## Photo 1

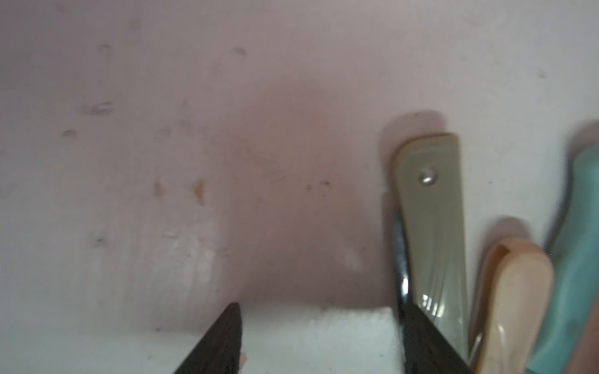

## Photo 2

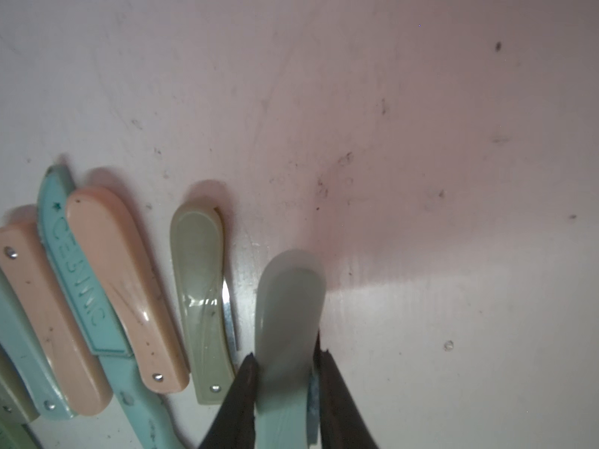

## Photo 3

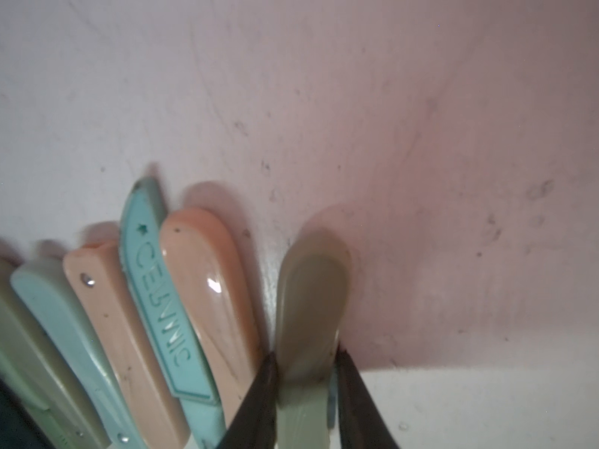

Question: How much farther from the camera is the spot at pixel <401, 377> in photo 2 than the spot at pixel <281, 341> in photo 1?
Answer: 1.1 inches

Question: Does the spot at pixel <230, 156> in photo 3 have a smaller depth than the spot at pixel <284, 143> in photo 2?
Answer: yes

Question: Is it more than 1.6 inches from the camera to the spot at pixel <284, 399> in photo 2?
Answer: yes

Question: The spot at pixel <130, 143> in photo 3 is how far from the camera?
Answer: 3.2 inches

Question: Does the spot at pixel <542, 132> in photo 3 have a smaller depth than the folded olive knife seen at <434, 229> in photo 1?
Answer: yes

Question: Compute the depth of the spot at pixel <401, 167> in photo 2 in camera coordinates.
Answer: 4.0 inches

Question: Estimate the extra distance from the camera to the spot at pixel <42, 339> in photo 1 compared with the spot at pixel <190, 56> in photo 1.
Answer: 0.9 inches

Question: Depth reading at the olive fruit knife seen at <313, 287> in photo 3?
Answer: 2.9 inches

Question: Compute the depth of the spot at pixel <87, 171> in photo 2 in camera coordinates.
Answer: 4.1 inches

